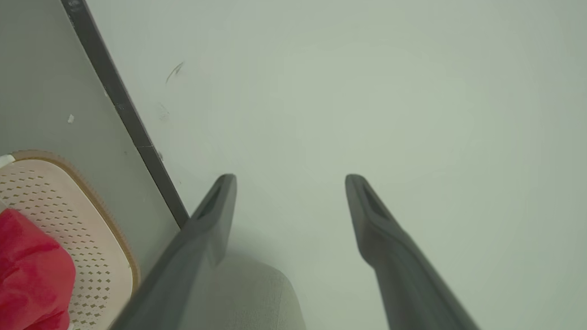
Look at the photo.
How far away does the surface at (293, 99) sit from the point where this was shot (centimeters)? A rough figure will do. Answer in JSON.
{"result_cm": 56}
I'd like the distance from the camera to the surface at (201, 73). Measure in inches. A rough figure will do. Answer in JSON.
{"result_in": 22}
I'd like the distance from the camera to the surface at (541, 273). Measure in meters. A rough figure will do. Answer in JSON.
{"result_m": 0.62}
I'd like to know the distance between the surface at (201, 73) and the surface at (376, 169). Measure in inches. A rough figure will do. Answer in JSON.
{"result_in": 17}
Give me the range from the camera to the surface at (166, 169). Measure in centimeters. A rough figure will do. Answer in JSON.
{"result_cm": 72}
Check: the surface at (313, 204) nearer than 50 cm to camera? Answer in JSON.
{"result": false}
